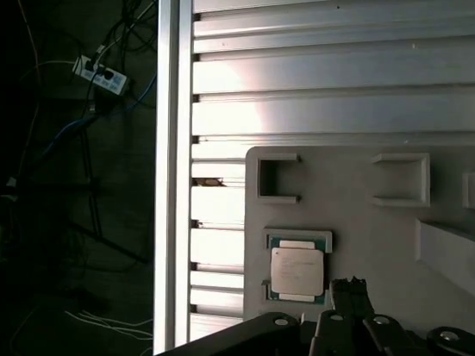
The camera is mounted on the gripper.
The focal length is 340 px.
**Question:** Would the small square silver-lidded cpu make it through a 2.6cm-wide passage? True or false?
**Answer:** False.

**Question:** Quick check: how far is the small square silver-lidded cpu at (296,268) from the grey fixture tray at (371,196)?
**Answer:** My estimate is 8.3cm.

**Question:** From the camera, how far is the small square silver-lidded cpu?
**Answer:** About 27.2cm.

